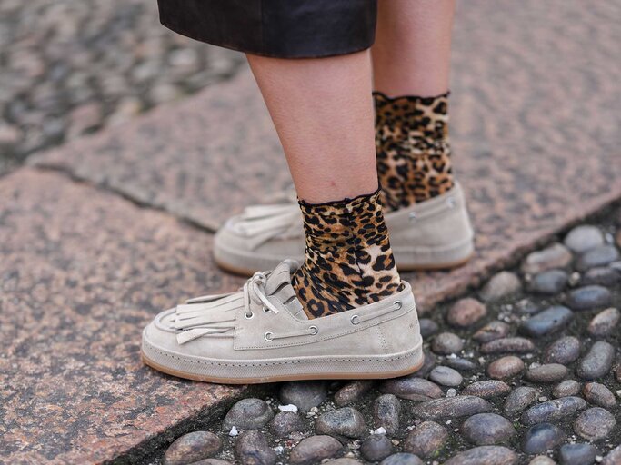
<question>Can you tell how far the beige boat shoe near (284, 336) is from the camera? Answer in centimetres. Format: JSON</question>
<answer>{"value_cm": 127}</answer>
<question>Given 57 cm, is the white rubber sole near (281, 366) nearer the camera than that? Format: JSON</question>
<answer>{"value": false}</answer>
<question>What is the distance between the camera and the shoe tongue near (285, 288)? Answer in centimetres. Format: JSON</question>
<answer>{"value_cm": 127}</answer>
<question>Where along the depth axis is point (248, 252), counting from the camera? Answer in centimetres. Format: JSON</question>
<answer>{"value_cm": 147}</answer>
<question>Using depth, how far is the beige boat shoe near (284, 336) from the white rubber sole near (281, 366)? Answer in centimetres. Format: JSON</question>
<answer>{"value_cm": 3}</answer>
